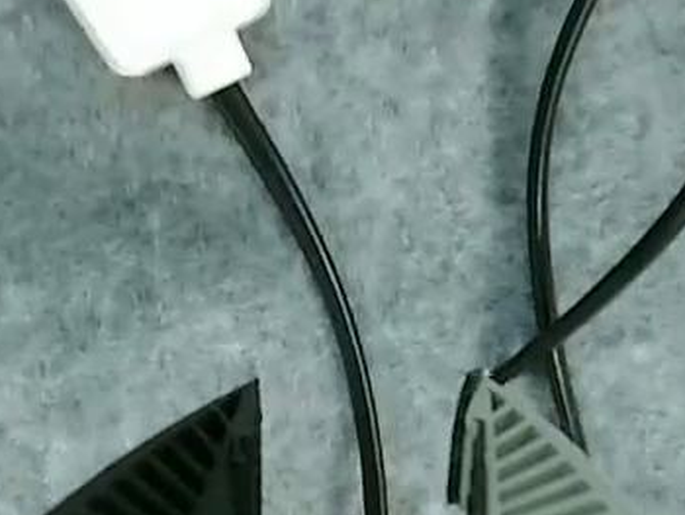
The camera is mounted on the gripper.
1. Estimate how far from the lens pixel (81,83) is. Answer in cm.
Roughly 16 centimetres from the viewpoint.
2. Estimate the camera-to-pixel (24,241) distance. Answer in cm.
That's 16 centimetres.
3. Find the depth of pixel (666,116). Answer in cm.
The camera is 15 centimetres from pixel (666,116).
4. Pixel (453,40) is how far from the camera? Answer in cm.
It's about 15 centimetres away.
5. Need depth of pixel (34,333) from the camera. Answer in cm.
Maybe 17 centimetres.
